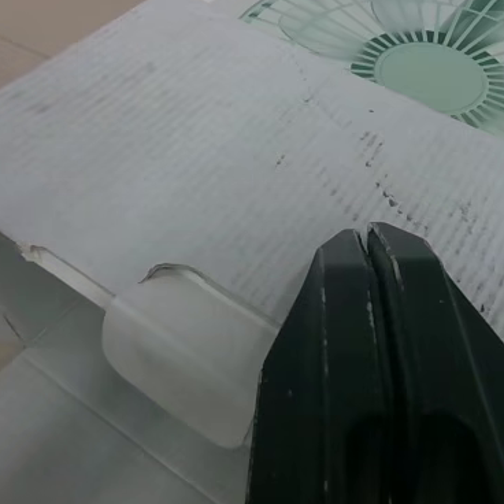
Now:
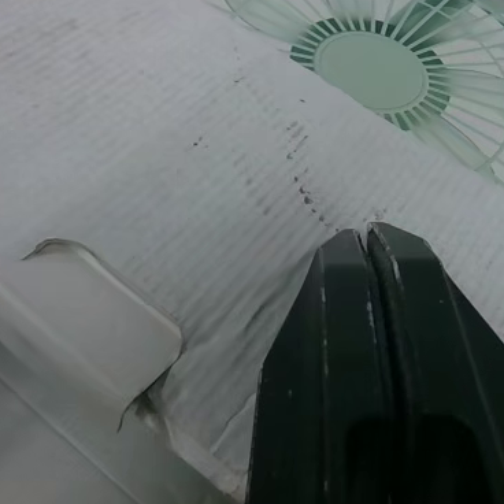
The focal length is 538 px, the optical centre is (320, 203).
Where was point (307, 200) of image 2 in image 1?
[392, 203]
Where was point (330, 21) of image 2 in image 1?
[383, 36]
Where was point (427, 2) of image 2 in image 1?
[472, 8]
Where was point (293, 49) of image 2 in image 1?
[353, 66]
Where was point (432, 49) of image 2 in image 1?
[485, 51]
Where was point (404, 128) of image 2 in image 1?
[473, 125]
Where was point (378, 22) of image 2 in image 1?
[429, 32]
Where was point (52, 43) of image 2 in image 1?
[134, 86]
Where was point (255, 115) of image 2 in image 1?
[330, 130]
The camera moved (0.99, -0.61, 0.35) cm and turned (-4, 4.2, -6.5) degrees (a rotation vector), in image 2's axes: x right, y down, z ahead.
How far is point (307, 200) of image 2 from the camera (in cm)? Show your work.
In image 1: (392, 203)
Lens distortion: small
Without the rotation = (392, 203) rotated by (4, -4.2, 6.5) degrees = (354, 171)
Disparity in x = 354 - 307 = 47 px
Pixels from centre = 354 - 320 = 34 px
Depth = (focal length * move right - pixels from centre * move ahead) / disparity = (538 * 0.99 - 34 * 0.35) / 47 = (532.62 - 11.9) / 47 = 520.72 / 47 = 11.1 cm
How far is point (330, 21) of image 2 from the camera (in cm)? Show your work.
In image 1: (383, 36)
Lens distortion: small
Without the rotation = (383, 36) rotated by (4, -4.2, 6.5) degrees = (365, 1)
Disparity in x = 365 - 330 = 35 px
Pixels from centre = 365 - 320 = 45 px
Depth = (focal length * move right - pixels from centre * move ahead) / disparity = (538 * 0.99 - 45 * 0.35) / 35 = (532.62 - 15.75) / 35 = 516.87 / 35 = 14.8 cm
